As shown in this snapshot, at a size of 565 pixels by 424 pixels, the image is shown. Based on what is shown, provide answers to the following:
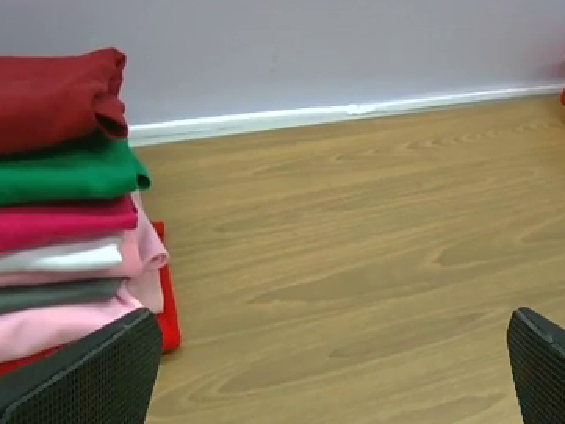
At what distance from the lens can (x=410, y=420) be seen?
47.2 cm

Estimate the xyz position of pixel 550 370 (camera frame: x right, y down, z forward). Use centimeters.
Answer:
(5.2, 3.1, 11.2)

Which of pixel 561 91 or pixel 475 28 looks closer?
pixel 475 28

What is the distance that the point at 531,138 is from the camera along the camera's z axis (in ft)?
2.485

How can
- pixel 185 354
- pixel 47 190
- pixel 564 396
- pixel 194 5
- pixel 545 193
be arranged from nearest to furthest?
pixel 564 396 < pixel 47 190 < pixel 185 354 < pixel 194 5 < pixel 545 193

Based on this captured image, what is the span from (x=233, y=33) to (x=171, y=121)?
4.89 inches

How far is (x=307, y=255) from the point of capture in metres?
0.589

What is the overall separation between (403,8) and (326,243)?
0.975ft

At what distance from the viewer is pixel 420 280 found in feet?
1.889

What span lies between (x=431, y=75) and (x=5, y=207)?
0.547 metres

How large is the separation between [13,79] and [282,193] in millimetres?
268

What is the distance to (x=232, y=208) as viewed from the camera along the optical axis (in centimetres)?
62.6

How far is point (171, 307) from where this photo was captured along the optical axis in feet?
1.720

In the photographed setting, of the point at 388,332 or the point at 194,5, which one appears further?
the point at 194,5

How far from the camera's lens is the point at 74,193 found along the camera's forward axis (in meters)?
0.419

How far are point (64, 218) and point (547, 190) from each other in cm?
52.3

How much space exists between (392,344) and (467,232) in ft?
0.570

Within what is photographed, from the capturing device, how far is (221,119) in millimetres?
727

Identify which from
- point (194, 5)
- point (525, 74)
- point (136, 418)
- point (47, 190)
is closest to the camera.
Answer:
point (136, 418)

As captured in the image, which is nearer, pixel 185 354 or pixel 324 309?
pixel 185 354

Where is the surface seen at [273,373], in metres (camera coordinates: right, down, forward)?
(-0.007, 0.131, 0.495)

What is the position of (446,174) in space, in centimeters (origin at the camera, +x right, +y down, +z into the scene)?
(18.9, -4.3, 69.2)

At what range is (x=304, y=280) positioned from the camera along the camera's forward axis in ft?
1.858
